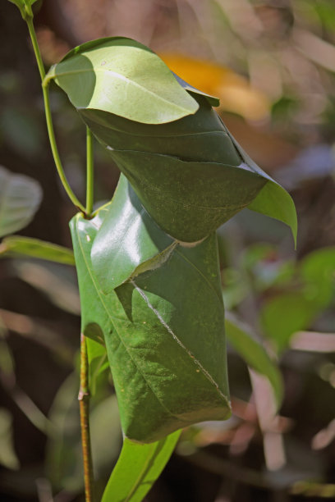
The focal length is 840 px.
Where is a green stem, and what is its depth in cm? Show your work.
Pixel: (50, 118)
Endpoints: (27, 16), (83, 212)
Apparent size = √((83 - 27)² + (212 - 16)²) = 204 px
Physical size ≈ 10.3 cm
Depth = focal length × physical size / apparent size = 840 × 10.3 / 204 = 42.4 cm
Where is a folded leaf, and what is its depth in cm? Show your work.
Pixel: (172, 146)
Endpoints: (74, 50), (295, 232)
Apparent size = √((295 - 74)² + (232 - 50)²) = 286 px
Physical size ≈ 12.3 cm
Depth = focal length × physical size / apparent size = 840 × 12.3 / 286 = 36.1 cm
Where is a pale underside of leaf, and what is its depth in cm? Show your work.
Pixel: (123, 83)
Endpoints: (52, 66), (197, 104)
Apparent size = √((197 - 52)² + (104 - 66)²) = 150 px
Physical size ≈ 6.2 cm
Depth = focal length × physical size / apparent size = 840 × 6.2 / 150 = 34.7 cm
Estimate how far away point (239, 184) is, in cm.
36.4
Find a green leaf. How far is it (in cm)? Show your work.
Pixel: (159, 335)
Endpoints: (112, 204), (189, 424)
Apparent size = √((189 - 112)² + (424 - 204)²) = 233 px
Physical size ≈ 10.9 cm
Depth = focal length × physical size / apparent size = 840 × 10.9 / 233 = 39.3 cm
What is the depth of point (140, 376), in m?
0.40
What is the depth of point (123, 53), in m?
0.36
